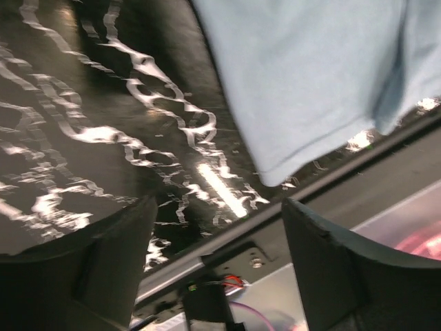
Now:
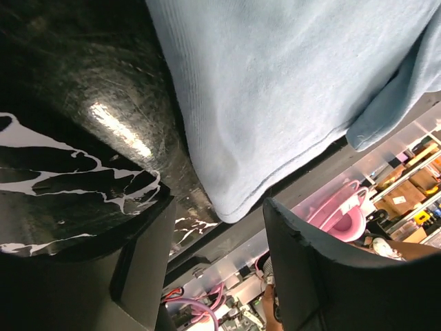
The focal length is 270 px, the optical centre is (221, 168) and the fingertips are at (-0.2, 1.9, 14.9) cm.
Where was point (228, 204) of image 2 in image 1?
[263, 160]
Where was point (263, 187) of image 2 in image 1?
[296, 159]
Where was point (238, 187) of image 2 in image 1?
[270, 147]
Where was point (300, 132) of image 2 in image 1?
[319, 109]
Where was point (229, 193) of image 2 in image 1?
[261, 148]
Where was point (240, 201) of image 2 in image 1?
[274, 162]
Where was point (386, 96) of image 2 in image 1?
[395, 82]
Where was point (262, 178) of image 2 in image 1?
[294, 147]
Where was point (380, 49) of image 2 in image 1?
[368, 42]
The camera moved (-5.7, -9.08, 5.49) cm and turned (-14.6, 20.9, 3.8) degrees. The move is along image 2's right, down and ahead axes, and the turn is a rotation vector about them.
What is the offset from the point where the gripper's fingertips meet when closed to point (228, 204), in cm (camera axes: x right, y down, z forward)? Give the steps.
In image 1: (263, 160)
Lens distortion: small
With the camera's turn undone = (263, 160) rotated by (14.6, -20.9, -3.8) degrees = (159, 88)
Parallax in y = 88 - 204 = -116 px
Pixels from centre = 88 - 168 = -80 px
Depth = (focal length * move down - pixels from centre * move ahead) / parallax = (270 * (-9.08) - (-80) * 5.49) / (-116) = (-2451.6 - (-439.2)) / (-116) = -2012.4 / (-116) = 17.3 cm
Right of the camera = (x - centre x) * depth / focal length = (228 - 221) * 17.3 / 270 = 0.4 cm
Down from the camera = (y - centre y) * depth / focal length = (204 - 168) * 17.3 / 270 = 2.3 cm
From the fingertips = (right, down, depth) - fingertips = (0.4, 2.3, 17.3) - (-0.2, 1.9, 14.9) = (0.6, 0.4, 2.4) cm
Is that point where the fingertips would close? no
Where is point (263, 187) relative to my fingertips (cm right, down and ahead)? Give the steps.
In image 1: (296, 159)
Lens distortion: small
With the camera's turn undone = (296, 159) rotated by (14.6, -20.9, -3.8) degrees = (193, 87)
Parallax in y = 87 - 187 = -100 px
Pixels from centre = 87 - 168 = -81 px
Depth = (focal length * move down - pixels from centre * move ahead) / parallax = (270 * (-9.08) - (-81) * 5.49) / (-100) = (-2451.6 - (-444.69)) / (-100) = -2006.91 / (-100) = 20.1 cm
Right of the camera = (x - centre x) * depth / focal length = (263 - 221) * 20.1 / 270 = 3.1 cm
Down from the camera = (y - centre y) * depth / focal length = (187 - 168) * 20.1 / 270 = 1.4 cm
From the fingertips = (right, down, depth) - fingertips = (3.1, 1.4, 20.1) - (-0.2, 1.9, 14.9) = (3.3, -0.5, 5.2) cm
Is that point where the fingertips would close? no
